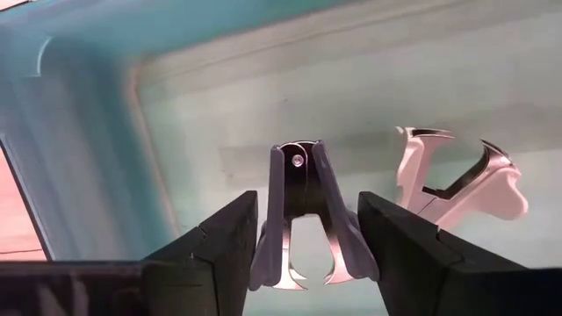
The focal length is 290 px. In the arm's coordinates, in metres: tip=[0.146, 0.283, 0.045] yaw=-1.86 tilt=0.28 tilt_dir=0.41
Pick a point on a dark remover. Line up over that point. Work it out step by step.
Dark remover: at (302, 191)
Going straight down, the gripper lands at: (309, 210)
Offset right in the picture ~ -0.002 m
Offset up in the picture ~ 0.008 m
Picture right, in the arm's axes = (cos(yaw), sin(yaw)) = (cos(-1.86), sin(-1.86)) = (-0.285, -0.958)
Picture up, in the arm's axes = (-sin(yaw), cos(yaw)) = (0.958, -0.285)
Move = offset right * picture right + offset up * picture up = -0.002 * (-0.285, -0.958) + 0.008 * (0.958, -0.285) = (0.008, 0.000) m
Goal = tip + move = (0.146, 0.283) + (0.008, 0.000) = (0.154, 0.283) m
Length of the move = sqrt(0.008**2 + 0.000**2) = 0.008 m
Lined up before moving (within 0.02 m)? 0.008 < 0.02, so yes
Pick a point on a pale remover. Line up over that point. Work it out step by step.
Pale remover: at (459, 183)
Going straight down, the gripper lands at: (309, 210)
Offset right in the picture ~ 0.064 m
Offset up in the picture ~ 0.007 m
Picture right, in the arm's axes = (cos(yaw), sin(yaw)) = (cos(-1.86), sin(-1.86)) = (-0.285, -0.958)
Picture up, in the arm's axes = (-sin(yaw), cos(yaw)) = (0.958, -0.285)
Move = offset right * picture right + offset up * picture up = 0.064 * (-0.285, -0.958) + 0.007 * (0.958, -0.285) = (-0.012, -0.063) m
Goal = tip + move = (0.146, 0.283) + (-0.012, -0.063) = (0.134, 0.220) m
Length of the move = sqrt((-0.012)**2 + (-0.063)**2) = 0.064 m
Lined up before moving (within 0.02 m)? 0.064 >= 0.02, so no
